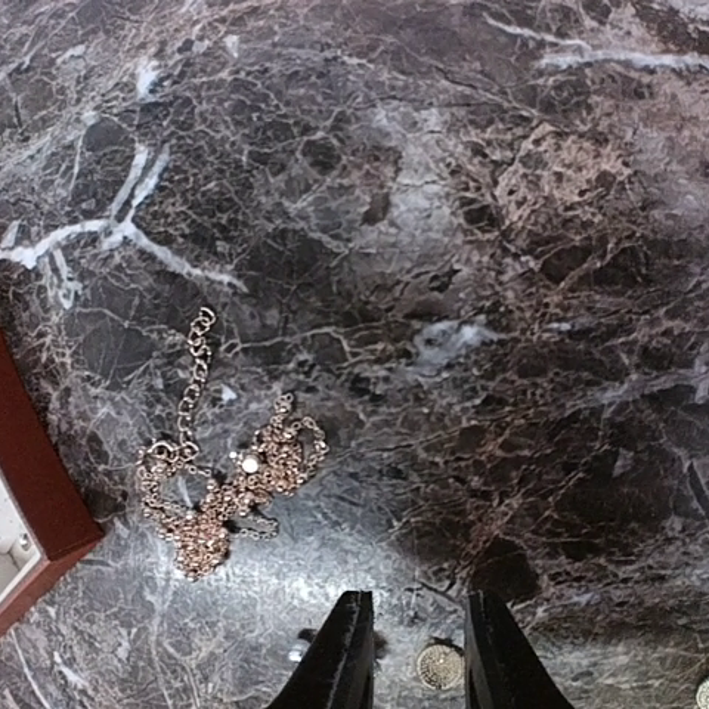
Where is the mixed jewelry at (197,533) left-right relative to the gripper fingers, and how far?
Left by 59 mm.

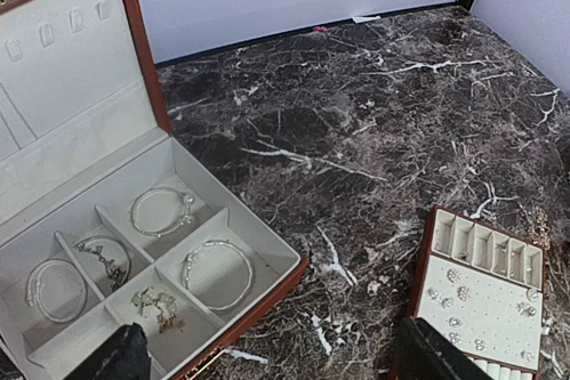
Where is the open box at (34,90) left-right relative to the gripper fingers, and how far?
Left by 180 mm.

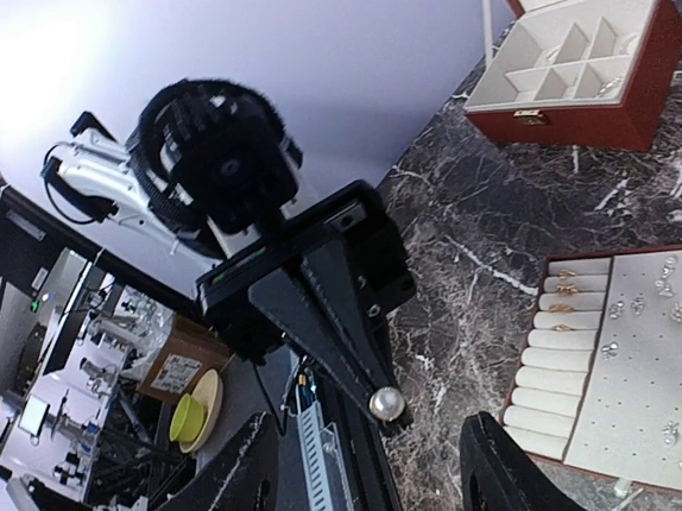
Where is the tray at (641,390) left-right relative to the gripper fingers, and how far?
Right by 161 mm.

